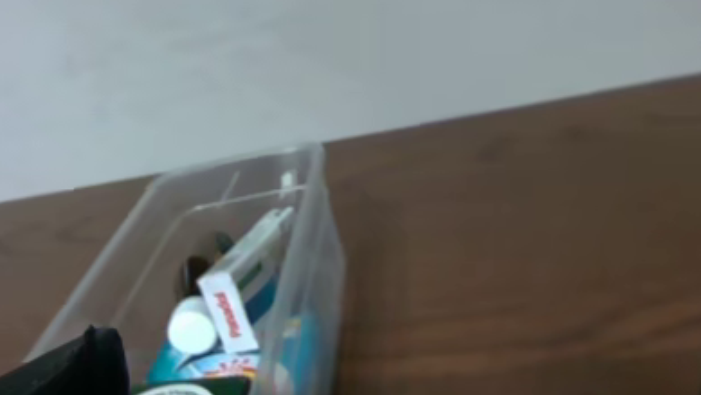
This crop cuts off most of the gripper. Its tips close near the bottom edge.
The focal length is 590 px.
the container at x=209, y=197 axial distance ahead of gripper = 0.316 metres
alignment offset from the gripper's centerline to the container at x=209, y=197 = 0.156 metres left; 0.133 metres down
